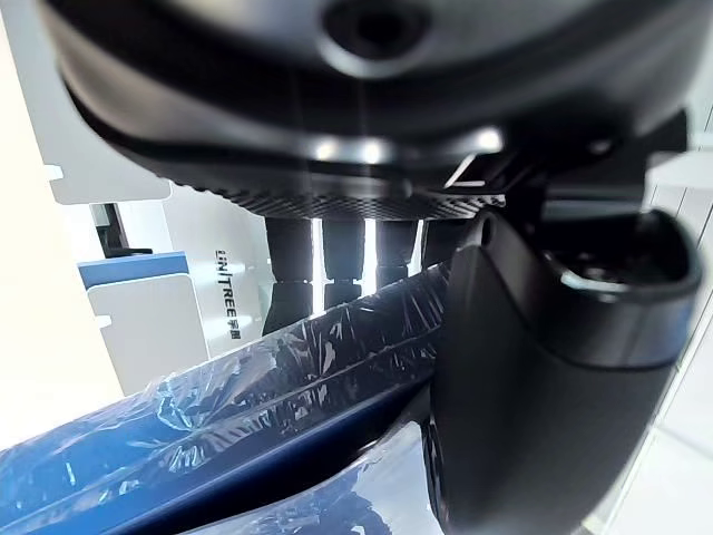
[request] What depth does the camera see the folder at <224, 424> at? (in m) Round it. Format: JSON
[reply] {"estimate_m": 0.08}
[request] Estimate depth: the spot at <419, 215>. (in m) Round it. Format: JSON
[reply] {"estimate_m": 0.08}
[request] Where along the depth axis is the spot at <322, 489>, counting from the camera? (in m) Round it. Format: JSON
[reply] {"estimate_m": 0.08}
[request] Does the spot at <609, 25> appear closer to the camera than the spot at <382, 505> in this picture? Format: JSON
[reply] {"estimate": true}
[request] Guess how far the spot at <393, 122> is from the lens. (in m) Round it. Format: JSON
[reply] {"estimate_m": 0.05}
[request] So how far away from us is the spot at <442, 298> in this picture? (in m) Round it. Format: JSON
[reply] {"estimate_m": 0.09}
[request] Depth reading at the spot at <88, 465>? (in m) Round it. Format: JSON
[reply] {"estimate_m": 0.07}
